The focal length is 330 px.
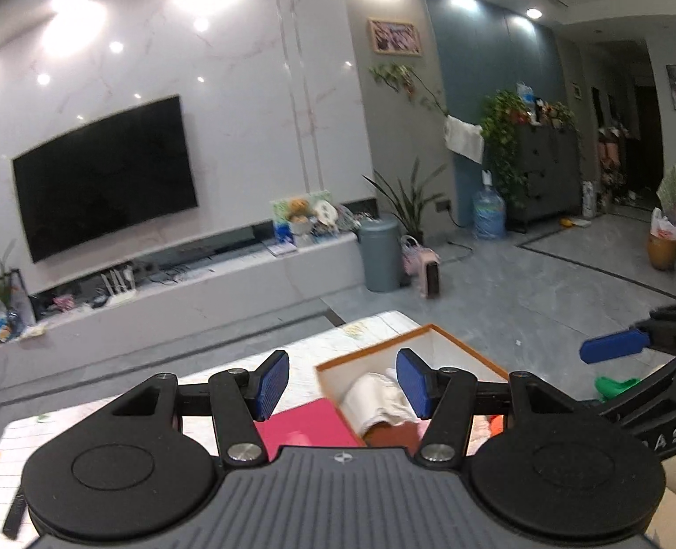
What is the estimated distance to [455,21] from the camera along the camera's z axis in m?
2.067

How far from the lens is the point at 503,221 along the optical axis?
2.373 metres

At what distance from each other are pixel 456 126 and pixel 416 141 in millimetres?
364

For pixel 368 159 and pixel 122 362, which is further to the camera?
pixel 368 159

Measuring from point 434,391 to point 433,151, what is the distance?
2477 mm

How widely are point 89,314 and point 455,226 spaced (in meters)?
2.662

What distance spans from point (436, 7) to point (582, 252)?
228.9cm

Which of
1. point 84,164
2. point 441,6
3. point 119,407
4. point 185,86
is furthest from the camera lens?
point 441,6

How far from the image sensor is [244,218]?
1.927 meters

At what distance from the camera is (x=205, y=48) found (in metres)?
1.522

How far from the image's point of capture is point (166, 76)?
1.487m

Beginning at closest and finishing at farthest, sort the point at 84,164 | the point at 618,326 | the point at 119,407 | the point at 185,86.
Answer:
the point at 119,407 < the point at 618,326 < the point at 84,164 < the point at 185,86

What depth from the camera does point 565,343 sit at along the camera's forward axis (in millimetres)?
1095

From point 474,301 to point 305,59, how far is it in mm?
1785

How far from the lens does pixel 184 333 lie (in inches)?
66.81

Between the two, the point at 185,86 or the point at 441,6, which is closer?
the point at 185,86

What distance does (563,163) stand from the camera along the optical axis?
2.446 m

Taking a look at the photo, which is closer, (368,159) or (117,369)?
(117,369)

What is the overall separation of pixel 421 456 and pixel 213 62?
2147 millimetres

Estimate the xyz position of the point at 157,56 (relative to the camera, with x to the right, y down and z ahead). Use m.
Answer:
(-1.089, -1.311, 1.422)

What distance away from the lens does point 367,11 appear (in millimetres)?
1831

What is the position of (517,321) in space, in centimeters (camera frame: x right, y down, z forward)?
(81.5, 21.4, 132.7)

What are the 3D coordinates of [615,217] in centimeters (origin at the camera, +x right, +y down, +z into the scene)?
(301.0, -63.8, 257.3)
